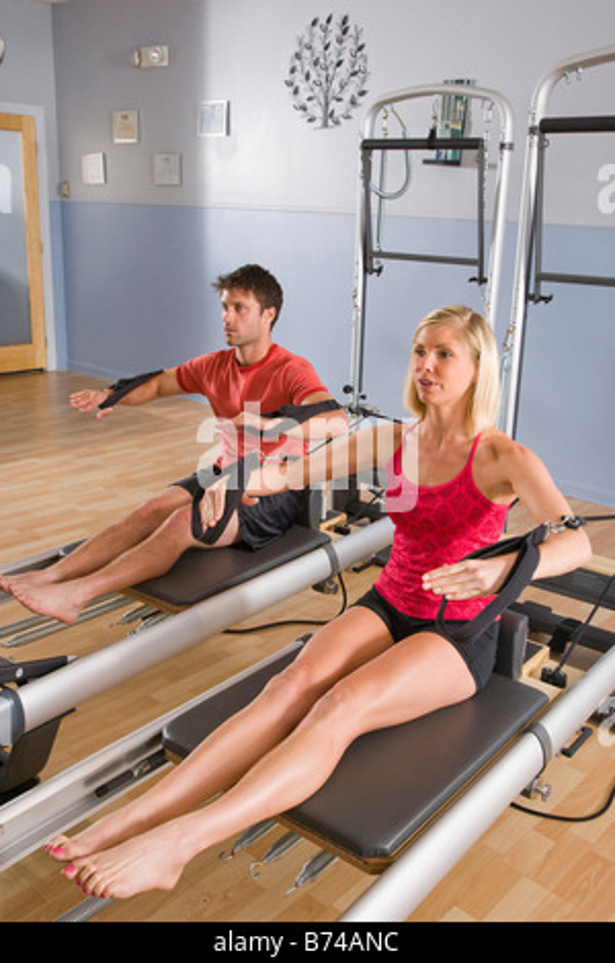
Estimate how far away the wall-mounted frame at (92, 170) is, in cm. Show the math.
Opposite edges: (93, 152), (93, 186)
Real size ≈ 20.4 cm
Size in pixels = 186 - 152 = 34 px
Focal length ≈ 870 px
Distance = focal length × real size / size in pixels = 870 × 20.4 / 34 = 522.0 cm
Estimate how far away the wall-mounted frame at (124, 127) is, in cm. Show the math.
Opposite edges: (125, 110), (125, 145)
Real size ≈ 20.2 cm
Size in pixels = 145 - 110 = 35 px
Distance = focal length × real size / size in pixels = 870 × 20.2 / 35 = 502.1 cm
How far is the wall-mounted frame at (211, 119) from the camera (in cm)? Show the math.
Opposite edges: (213, 100), (213, 138)
Real size ≈ 20.1 cm
Size in pixels = 138 - 100 = 38 px
Distance = focal length × real size / size in pixels = 870 × 20.1 / 38 = 460.2 cm
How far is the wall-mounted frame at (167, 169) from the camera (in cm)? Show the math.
Opposite edges: (167, 152), (167, 187)
Real size ≈ 19.4 cm
Size in pixels = 187 - 152 = 35 px
Distance = focal length × real size / size in pixels = 870 × 19.4 / 35 = 482.2 cm
